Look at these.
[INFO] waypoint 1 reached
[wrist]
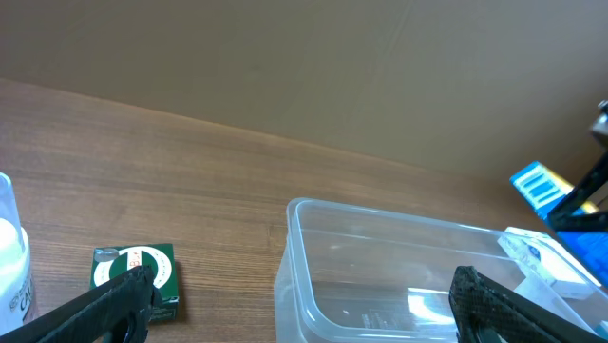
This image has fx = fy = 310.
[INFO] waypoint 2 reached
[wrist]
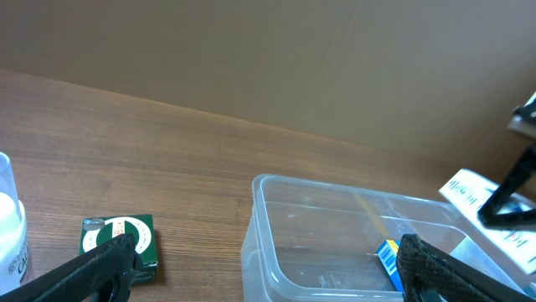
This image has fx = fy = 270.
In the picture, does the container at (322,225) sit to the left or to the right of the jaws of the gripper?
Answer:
right
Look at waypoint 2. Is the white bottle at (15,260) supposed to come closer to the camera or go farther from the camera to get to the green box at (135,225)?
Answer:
farther
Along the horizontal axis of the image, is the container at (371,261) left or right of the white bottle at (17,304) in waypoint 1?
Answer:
right
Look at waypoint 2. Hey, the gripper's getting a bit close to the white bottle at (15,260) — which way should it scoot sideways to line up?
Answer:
left
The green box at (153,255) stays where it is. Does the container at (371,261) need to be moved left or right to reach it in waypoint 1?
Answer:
left
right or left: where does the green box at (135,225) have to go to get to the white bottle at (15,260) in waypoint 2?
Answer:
left
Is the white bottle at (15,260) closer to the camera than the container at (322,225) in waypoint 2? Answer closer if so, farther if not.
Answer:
closer
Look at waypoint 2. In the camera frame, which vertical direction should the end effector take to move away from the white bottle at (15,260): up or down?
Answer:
up
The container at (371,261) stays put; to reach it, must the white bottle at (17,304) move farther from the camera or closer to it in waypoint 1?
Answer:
farther
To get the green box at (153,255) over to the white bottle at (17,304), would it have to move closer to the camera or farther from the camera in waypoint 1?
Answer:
closer
